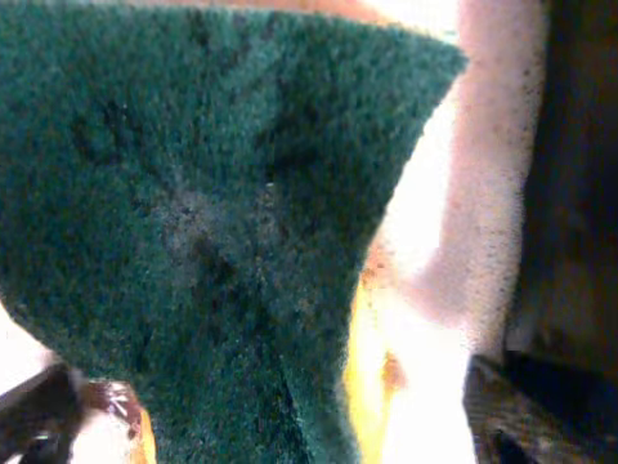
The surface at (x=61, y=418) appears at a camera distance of 8.3cm.
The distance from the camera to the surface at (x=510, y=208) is 8.4cm.
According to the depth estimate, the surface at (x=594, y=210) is 7.9cm from the camera.
